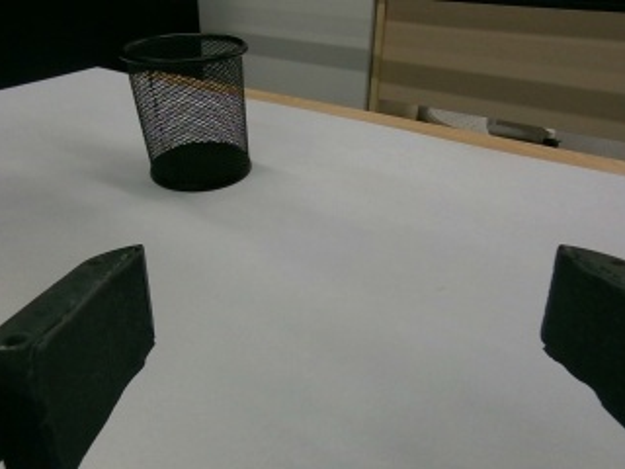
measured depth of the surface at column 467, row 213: 30 cm
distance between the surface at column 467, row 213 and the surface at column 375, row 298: 12 cm
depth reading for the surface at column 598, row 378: 8 cm
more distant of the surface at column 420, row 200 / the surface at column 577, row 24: The surface at column 577, row 24
